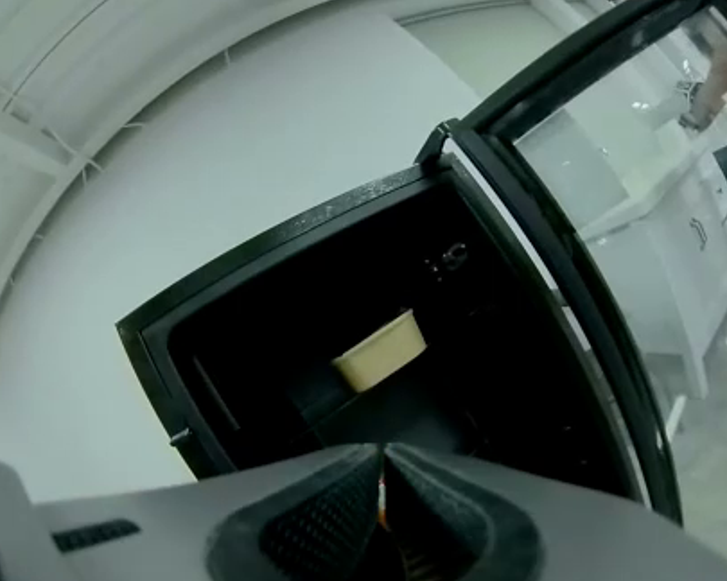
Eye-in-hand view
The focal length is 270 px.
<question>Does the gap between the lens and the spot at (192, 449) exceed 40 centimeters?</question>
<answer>no</answer>
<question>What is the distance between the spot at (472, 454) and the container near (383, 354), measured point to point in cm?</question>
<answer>around 40.5 centimeters</answer>
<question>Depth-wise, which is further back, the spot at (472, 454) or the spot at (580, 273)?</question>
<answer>the spot at (472, 454)</answer>
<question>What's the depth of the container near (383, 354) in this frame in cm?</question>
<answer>around 28.0 centimeters</answer>
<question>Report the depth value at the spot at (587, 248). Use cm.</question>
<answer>around 20.9 centimeters</answer>
